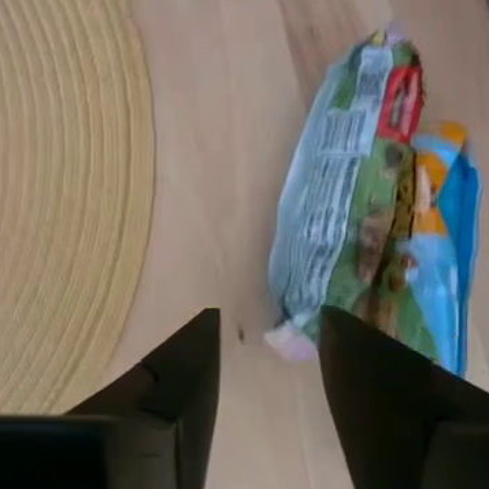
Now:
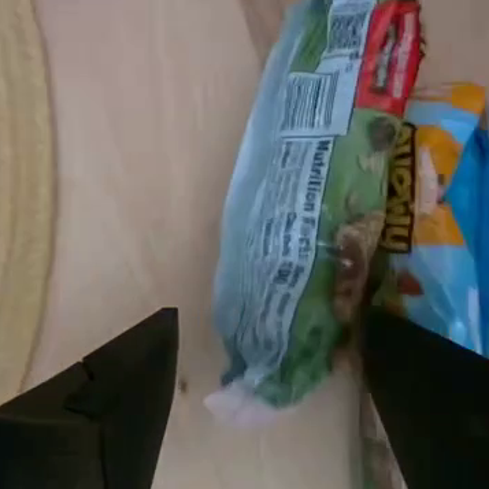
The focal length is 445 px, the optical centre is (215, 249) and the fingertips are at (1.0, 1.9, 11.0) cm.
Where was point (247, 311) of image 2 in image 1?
[293, 278]
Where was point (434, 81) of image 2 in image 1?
[432, 119]
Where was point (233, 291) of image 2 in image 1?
[283, 262]
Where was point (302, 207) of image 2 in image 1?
[337, 204]
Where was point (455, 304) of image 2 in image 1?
[440, 277]
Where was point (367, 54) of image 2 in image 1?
[385, 101]
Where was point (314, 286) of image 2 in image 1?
[344, 259]
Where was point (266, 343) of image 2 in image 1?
[309, 297]
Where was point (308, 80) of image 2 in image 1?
[343, 115]
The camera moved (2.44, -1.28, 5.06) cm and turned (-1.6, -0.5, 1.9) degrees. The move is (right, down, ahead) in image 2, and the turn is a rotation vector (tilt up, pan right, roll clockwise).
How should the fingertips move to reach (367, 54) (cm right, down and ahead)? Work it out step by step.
Match in image 1: (385, 101)
Lens distortion: small
With the camera's turn undone = (385, 101) rotated by (1.6, 0.5, -1.9) degrees = (386, 81)
Parallax in y = 81 - 54 = 27 px
Pixels from centre = 81 - 249 = -168 px
Depth = (focal length × move down - pixels from centre × move ahead) / parallax = (445 × (-1.28) - (-168) × 5.06) / 27 = (-569.6 - (-850.08)) / 27 = 280.48 / 27 = 10.4 cm
Right of the camera = (x - centre x) × depth / focal length = (367 - 215) × 10.4 / 445 = 3.6 cm
Down from the camera = (y - centre y) × depth / focal length = (54 - 249) × 10.4 / 445 = -4.6 cm
From the fingertips = (right, down, depth) - fingertips = (3.6, -4.6, 10.4) - (1.0, 1.9, 11.0) = (2.6, -6.5, -0.6) cm
Would the fingertips close on that exact spot? no
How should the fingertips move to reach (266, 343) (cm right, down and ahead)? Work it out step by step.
Match in image 1: (309, 297)
Lens distortion: small
With the camera's turn undone = (309, 297) rotated by (1.6, 0.5, -1.9) degrees = (314, 281)
Parallax in y = 281 - 343 = -62 px
Pixels from centre = 281 - 249 = 32 px
Depth = (focal length × move down - pixels from centre × move ahead) / parallax = (445 × (-1.28) - 32 × 5.06) / (-62) = (-569.6 - 161.92) / (-62) = -731.52 / (-62) = 11.8 cm
Right of the camera = (x - centre x) × depth / focal length = (266 - 215) × 11.8 / 445 = 1.4 cm
Down from the camera = (y - centre y) × depth / focal length = (343 - 249) × 11.8 / 445 = 2.5 cm
From the fingertips = (right, down, depth) - fingertips = (1.4, 2.5, 11.8) - (1.0, 1.9, 11.0) = (0.4, 0.6, 0.8) cm
Would the fingertips close on that exact spot? maybe
